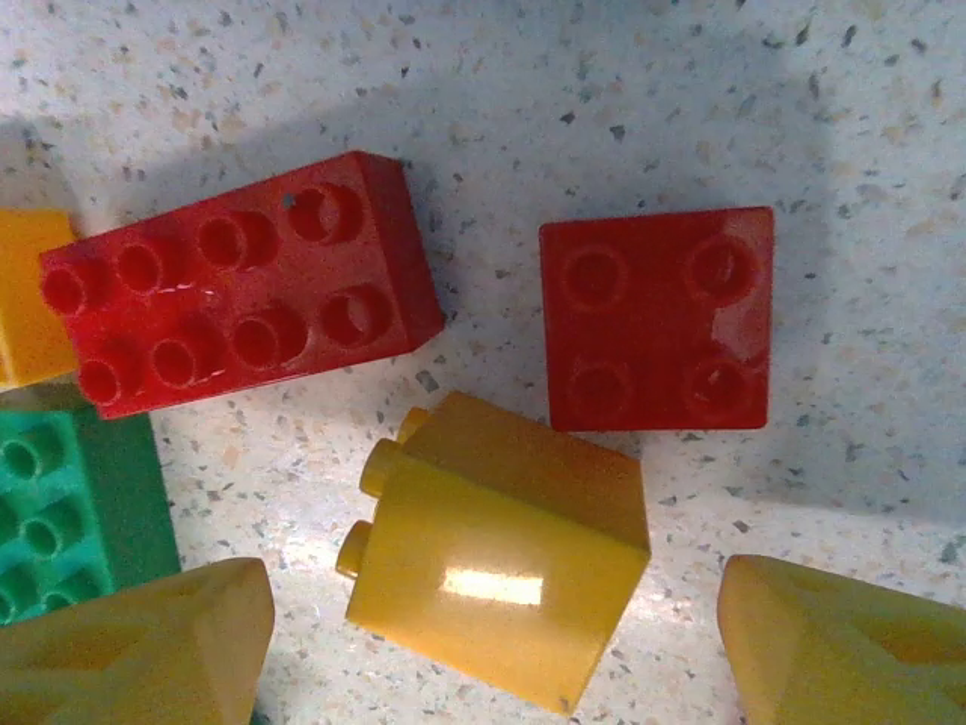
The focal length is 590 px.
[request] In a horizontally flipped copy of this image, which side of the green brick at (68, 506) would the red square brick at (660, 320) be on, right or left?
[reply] Left
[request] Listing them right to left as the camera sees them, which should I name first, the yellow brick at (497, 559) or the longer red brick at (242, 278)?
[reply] The yellow brick
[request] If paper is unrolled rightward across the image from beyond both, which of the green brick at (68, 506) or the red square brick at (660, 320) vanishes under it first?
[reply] The green brick
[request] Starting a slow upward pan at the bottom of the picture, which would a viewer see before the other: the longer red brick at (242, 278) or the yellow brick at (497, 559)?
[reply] The yellow brick
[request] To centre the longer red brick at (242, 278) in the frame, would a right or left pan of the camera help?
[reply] Left
